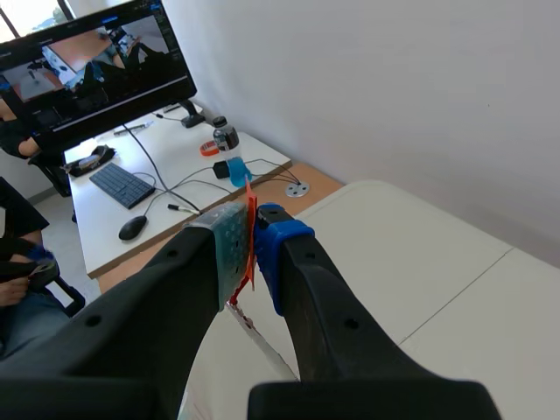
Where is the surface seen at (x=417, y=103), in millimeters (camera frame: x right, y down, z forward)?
(243, -192, 625)

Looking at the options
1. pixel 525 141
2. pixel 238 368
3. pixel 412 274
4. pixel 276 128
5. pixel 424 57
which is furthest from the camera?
pixel 276 128

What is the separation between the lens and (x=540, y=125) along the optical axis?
0.47 m

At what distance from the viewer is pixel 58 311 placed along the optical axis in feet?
3.67

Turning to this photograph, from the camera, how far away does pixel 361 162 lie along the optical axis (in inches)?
33.90

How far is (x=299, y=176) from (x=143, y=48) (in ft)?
2.44

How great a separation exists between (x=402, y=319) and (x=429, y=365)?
0.190 feet

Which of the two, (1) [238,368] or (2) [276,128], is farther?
(2) [276,128]

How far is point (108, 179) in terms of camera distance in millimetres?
1321

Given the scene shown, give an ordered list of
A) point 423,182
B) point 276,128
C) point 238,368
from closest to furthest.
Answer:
point 238,368 < point 423,182 < point 276,128

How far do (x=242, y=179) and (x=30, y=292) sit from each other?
0.82 metres

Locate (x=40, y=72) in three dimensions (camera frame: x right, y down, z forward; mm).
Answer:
(-802, -446, 1107)

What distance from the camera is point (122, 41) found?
3.855 feet

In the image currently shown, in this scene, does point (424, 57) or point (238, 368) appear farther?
point (424, 57)

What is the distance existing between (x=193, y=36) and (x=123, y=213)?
2.551 ft

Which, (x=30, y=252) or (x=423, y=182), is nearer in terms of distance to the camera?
(x=30, y=252)

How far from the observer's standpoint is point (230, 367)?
0.40m

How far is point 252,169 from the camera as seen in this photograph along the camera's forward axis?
3.757 ft

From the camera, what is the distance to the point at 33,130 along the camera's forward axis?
116.9 cm

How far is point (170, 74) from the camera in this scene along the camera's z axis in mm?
1296

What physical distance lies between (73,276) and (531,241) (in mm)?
2264

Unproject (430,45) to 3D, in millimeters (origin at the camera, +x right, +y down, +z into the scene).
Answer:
(234, -261, 547)

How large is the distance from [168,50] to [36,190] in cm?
242.1
